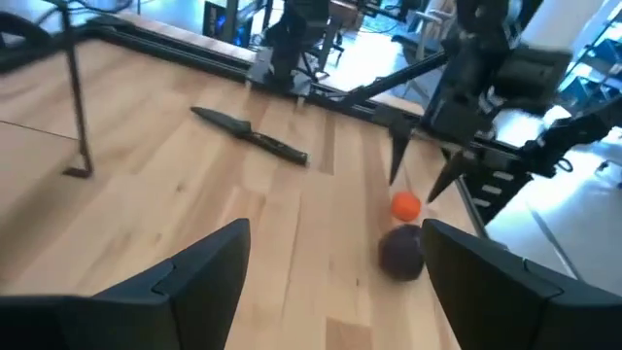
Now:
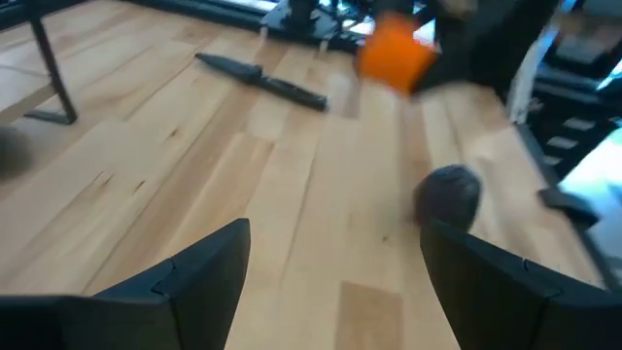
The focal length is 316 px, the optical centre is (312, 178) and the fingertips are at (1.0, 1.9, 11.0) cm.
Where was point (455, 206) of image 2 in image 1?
[408, 259]
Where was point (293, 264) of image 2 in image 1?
[289, 307]
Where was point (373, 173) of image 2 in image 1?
[347, 225]
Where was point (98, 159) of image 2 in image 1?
[117, 213]
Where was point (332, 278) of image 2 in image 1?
[319, 314]
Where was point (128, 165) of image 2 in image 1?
[144, 218]
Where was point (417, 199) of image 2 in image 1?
[381, 250]
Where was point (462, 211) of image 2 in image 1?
[413, 264]
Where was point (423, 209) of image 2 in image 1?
[385, 259]
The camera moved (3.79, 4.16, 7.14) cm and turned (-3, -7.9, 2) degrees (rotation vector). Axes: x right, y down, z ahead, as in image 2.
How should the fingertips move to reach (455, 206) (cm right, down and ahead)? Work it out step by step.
Same point in image 1: (408, 259)
Lens distortion: small
Corrected for the turn = (408, 259) rotated by (3, 7.9, -2) degrees = (459, 241)
Parallax in y = 241 - 206 = 35 px
Pixels from centre = 241 - 178 = 63 px
Depth = (focal length × move down - pixels from centre × move ahead) / parallax = (316 × 4.16 - 63 × 7.14) / 35 = (1314.56 - 449.82) / 35 = 864.74 / 35 = 24.7 cm
Right of the camera = (x - centre x) × depth / focal length = (455 - 312) × 24.7 / 316 = 11.2 cm
Down from the camera = (y - centre y) × depth / focal length = (206 - 178) × 24.7 / 316 = 2.2 cm
Offset = (right, down, depth) - fingertips = (11.2, 2.2, 24.7) - (1.0, 1.9, 11.0) = (10.2, 0.3, 13.7) cm
Between the fingers? no
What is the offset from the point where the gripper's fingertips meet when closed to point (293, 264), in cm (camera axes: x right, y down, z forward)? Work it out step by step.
Same point in image 1: (289, 307)
Lens distortion: small
Corrected for the turn = (289, 307) rotated by (3, 7.9, -2) degrees = (337, 288)
Parallax in x = 337 - 293 = 44 px
Pixels from centre = 337 - 312 = 25 px
Depth = (focal length × move right - pixels from centre × move ahead) / parallax = (316 × 3.79 - 25 × 7.14) / 44 = (1197.64 - 178.5) / 44 = 1019.14 / 44 = 23.2 cm
Right of the camera = (x - centre x) × depth / focal length = (293 - 312) × 23.2 / 316 = -1.4 cm
Down from the camera = (y - centre y) × depth / focal length = (264 - 178) × 23.2 / 316 = 6.3 cm
Offset = (right, down, depth) - fingertips = (-1.4, 6.3, 23.2) - (1.0, 1.9, 11.0) = (-2.4, 4.4, 12.2) cm
Between the fingers? no
